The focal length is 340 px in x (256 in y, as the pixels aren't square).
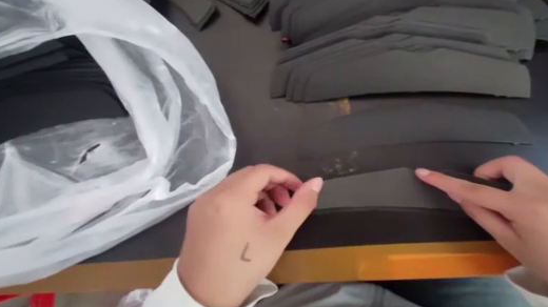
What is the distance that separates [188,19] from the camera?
0.372 meters

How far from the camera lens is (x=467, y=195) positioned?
0.244 meters

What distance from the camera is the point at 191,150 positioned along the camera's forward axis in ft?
1.050

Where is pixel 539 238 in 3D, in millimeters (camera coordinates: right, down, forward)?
(167, 70, 210)

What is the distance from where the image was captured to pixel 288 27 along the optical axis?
0.307 meters

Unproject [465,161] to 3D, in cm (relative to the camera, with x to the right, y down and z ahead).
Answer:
(16.5, 0.9, 28.0)

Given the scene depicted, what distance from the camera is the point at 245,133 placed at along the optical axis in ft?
1.068

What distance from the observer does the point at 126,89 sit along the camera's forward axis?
307 mm

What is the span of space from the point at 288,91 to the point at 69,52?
0.694ft

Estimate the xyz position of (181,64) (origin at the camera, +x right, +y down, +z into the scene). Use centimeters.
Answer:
(-8.5, -11.0, 30.5)

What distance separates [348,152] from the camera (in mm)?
301

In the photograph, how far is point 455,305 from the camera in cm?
37.0

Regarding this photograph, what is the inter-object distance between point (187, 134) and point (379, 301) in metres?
0.306

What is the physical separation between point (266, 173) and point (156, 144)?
4.23 inches

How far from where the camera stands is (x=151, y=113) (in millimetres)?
302
